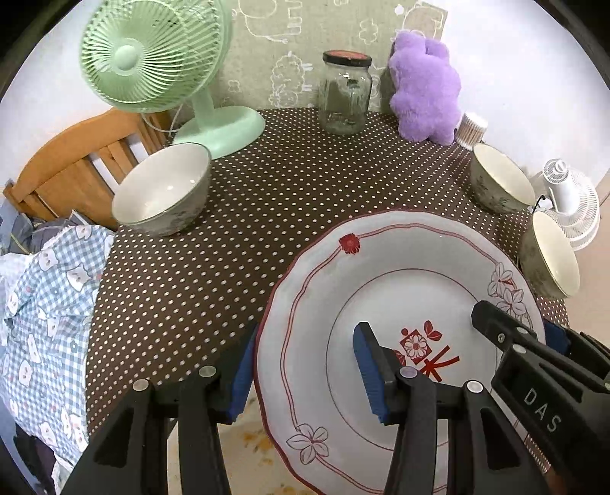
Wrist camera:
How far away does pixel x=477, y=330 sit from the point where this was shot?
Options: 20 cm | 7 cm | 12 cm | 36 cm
12 cm
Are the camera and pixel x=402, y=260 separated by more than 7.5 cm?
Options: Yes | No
Yes
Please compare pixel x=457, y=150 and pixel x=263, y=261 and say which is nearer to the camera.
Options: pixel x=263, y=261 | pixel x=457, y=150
pixel x=263, y=261
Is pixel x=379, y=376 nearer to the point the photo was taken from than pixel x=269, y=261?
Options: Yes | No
Yes
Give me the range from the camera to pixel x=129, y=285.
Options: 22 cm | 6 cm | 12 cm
22 cm
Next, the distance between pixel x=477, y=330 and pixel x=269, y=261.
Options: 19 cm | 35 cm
19 cm
